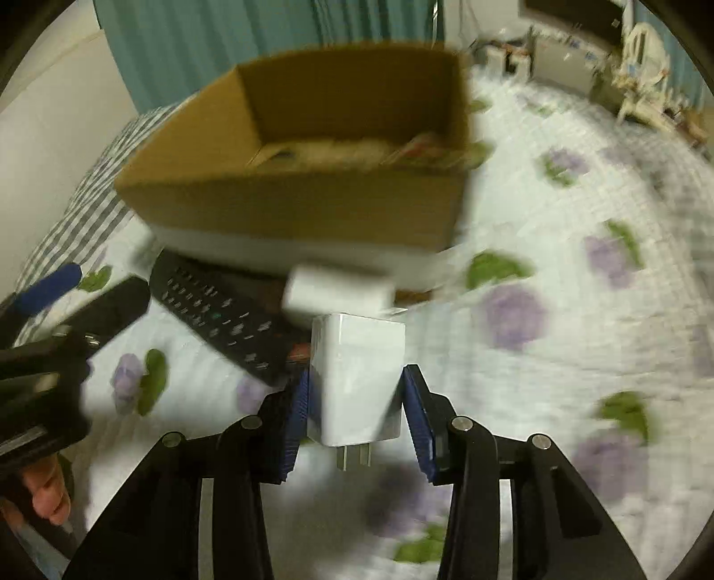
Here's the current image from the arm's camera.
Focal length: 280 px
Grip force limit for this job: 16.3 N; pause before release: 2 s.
Depth-wise, how much farther is the white charger at x=357, y=379 than the point at x=273, y=431, in millimetres? Digits only.
30
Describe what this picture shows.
A gripper holds a white plug-in charger above a flowered bed cover, with an open cardboard box and a black remote control nearby.
Which one's nearer, the point at x=311, y=499 or the point at x=481, y=318?
point at x=311, y=499
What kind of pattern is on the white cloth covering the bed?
It has purple flowers with green leaves.
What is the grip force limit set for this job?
16.3 N
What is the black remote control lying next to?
It is lying next to the open cardboard box.
how far between the white charger at x=357, y=379 and the point at x=273, y=431
(Unit: millimetres) Digits only.
40
